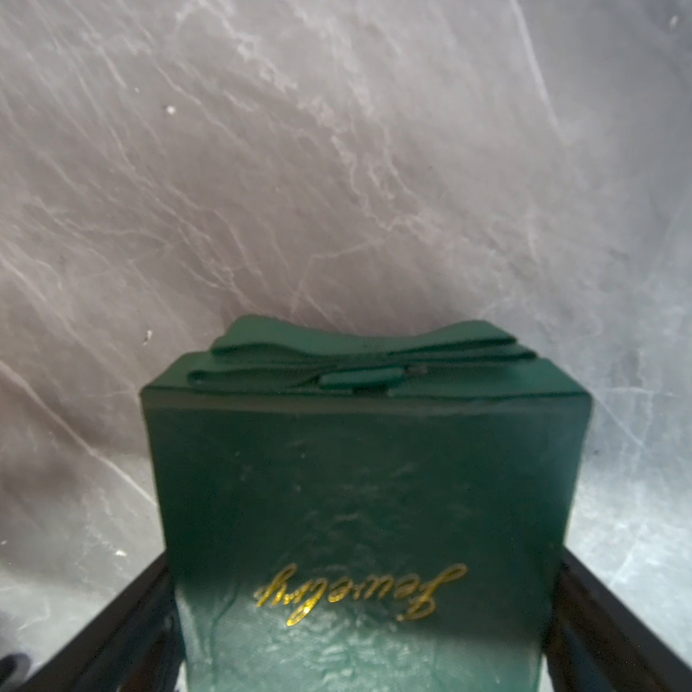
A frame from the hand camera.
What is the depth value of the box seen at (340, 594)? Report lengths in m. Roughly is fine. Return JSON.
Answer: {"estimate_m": 0.08}
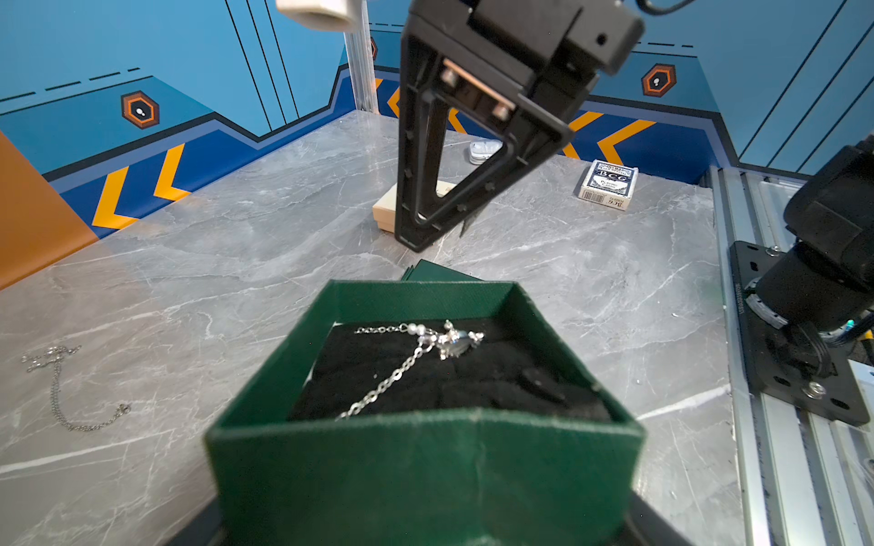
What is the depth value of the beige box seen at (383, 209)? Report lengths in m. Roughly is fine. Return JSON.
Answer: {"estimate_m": 0.39}
